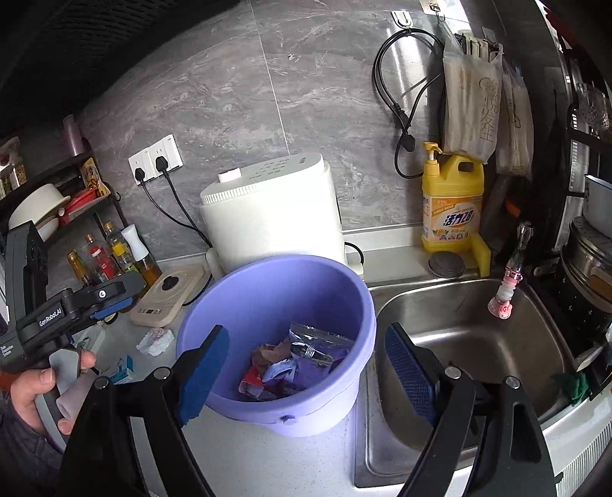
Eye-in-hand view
Q: What depth does the camera see the yellow detergent bottle at 451,198 at?
A: About 15.3 inches from the camera.
Q: What distance is the purple bucket at 275,336 from the camera at?
A: It's roughly 13.2 inches from the lens.
Q: What's the straight distance from the purple bucket at 275,336 over to the steel sink at 470,336?
A: I'd say 17.7 inches.
Q: Of the two, the steel sink at 470,336 and the surface at 285,375, which is closest to the camera?
A: The surface at 285,375 is closer to the camera.
Q: From this vantage point, how far off is the surface at 277,337?
A: 13.3 inches from the camera.
Q: Relative to the camera, is the surface at 295,228 nearer than the surface at 417,210? Answer yes or no.
A: yes
Q: What's the 3D distance the surface at 451,431 to the yellow detergent bottle at 451,198?
A: roughly 18.0 inches
Q: Taking depth into account, what's the distance between the surface at 277,337 and the surface at 355,193?
A: I get 13.5 inches.
